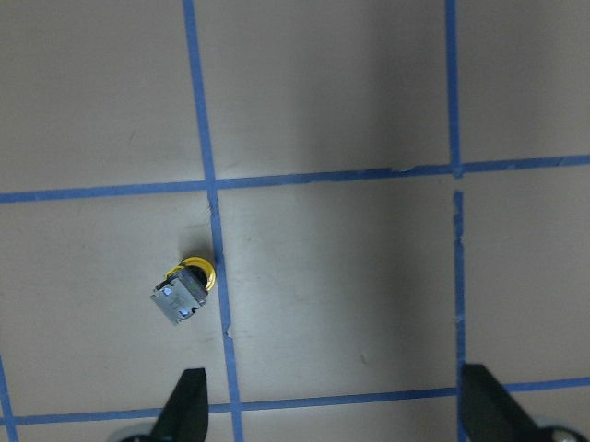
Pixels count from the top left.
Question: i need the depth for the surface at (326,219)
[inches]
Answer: Depth: 16.6 inches.

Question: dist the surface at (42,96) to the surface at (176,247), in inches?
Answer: approx 7.3 inches

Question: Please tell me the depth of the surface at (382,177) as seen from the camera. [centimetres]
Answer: Roughly 41.5 centimetres from the viewpoint.

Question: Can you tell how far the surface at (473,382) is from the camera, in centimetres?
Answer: Roughly 12.8 centimetres.

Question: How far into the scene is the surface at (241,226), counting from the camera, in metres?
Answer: Somewhere near 0.422 metres.

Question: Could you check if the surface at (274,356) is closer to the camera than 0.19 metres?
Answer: nope

